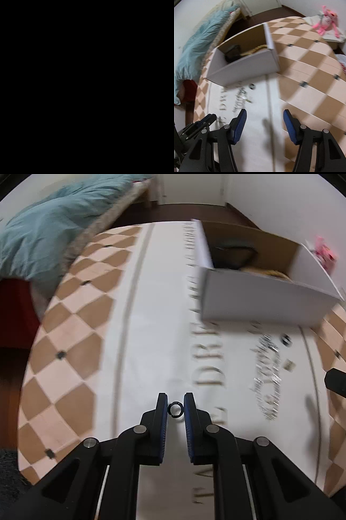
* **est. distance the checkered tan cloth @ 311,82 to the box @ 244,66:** 14 cm
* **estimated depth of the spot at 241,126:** 9 cm
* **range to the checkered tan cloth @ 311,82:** 14 cm
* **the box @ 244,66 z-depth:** 16 cm
